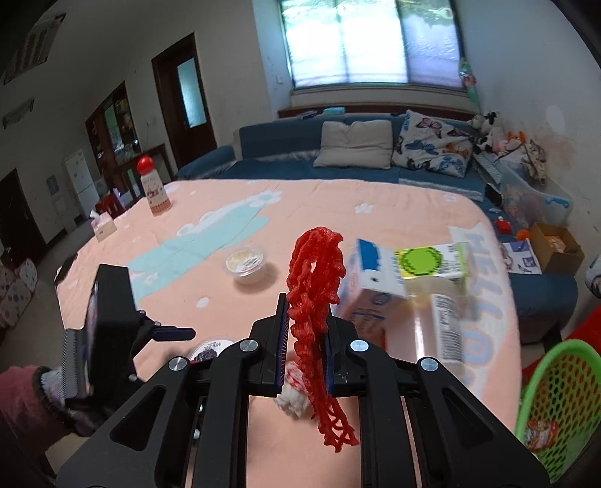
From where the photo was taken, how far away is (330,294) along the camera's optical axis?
9.3 centimetres

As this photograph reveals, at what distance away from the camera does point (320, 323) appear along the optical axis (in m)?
0.090

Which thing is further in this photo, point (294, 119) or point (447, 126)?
point (294, 119)

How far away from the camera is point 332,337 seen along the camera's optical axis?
8.7 cm

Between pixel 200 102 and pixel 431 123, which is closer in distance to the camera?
pixel 431 123

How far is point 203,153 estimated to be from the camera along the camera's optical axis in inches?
106.72

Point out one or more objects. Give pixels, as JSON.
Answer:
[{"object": "green basket", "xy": [559, 394]}, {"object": "red foam net", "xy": [314, 300]}]

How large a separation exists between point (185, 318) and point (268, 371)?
0.943 feet

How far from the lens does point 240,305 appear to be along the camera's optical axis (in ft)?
1.014

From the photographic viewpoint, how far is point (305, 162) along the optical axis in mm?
1893

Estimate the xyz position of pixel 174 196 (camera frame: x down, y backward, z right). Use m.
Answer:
(-0.168, -0.745, -0.471)

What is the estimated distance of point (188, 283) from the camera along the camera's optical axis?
1.189 feet

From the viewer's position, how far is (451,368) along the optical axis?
0.434 ft

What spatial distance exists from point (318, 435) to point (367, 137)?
5.975 feet

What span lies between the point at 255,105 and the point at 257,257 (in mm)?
2187

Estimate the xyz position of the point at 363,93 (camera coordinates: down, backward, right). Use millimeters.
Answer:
(-1593, -2054, 652)

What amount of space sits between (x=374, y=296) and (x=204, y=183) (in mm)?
810

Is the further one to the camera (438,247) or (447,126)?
(447,126)
